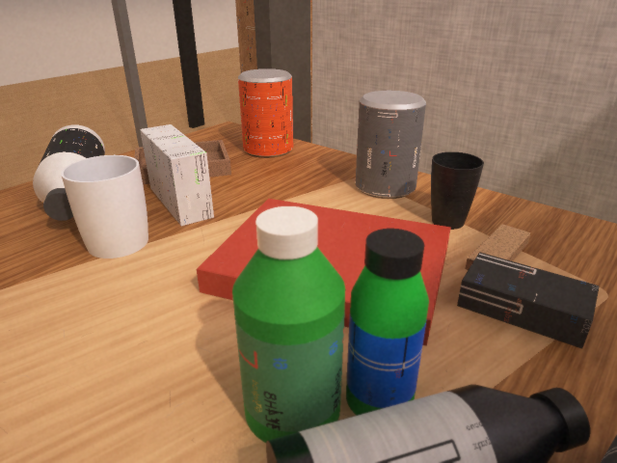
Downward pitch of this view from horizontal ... 29°
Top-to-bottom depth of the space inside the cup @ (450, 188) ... 6.6 centimeters
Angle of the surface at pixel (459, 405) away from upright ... 80°
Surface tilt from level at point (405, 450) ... 18°
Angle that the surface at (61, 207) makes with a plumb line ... 0°
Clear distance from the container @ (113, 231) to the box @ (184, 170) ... 3.1 centimeters
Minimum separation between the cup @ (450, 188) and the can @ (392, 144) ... 4.3 centimeters
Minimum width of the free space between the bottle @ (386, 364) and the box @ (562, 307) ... 9.6 centimeters
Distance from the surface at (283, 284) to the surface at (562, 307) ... 22.4 centimeters
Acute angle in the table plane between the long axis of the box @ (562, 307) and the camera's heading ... 57°
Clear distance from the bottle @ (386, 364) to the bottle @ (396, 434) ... 1.5 centimeters
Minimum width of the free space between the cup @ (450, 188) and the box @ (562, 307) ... 8.1 centimeters
